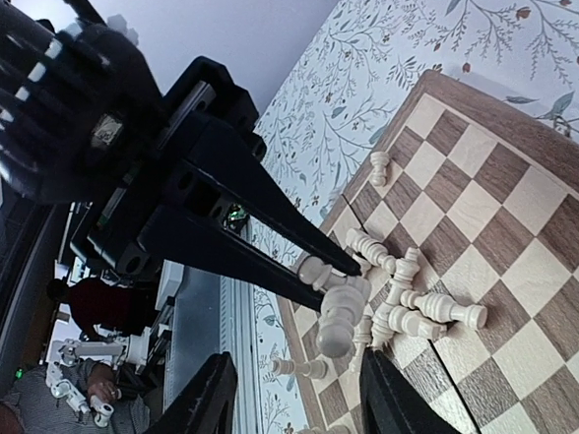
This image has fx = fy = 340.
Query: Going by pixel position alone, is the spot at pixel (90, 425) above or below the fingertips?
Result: Below
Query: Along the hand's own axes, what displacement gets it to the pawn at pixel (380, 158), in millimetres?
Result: Right 73 mm, up 0 mm and forward 193 mm
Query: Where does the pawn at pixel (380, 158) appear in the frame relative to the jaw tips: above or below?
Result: Above
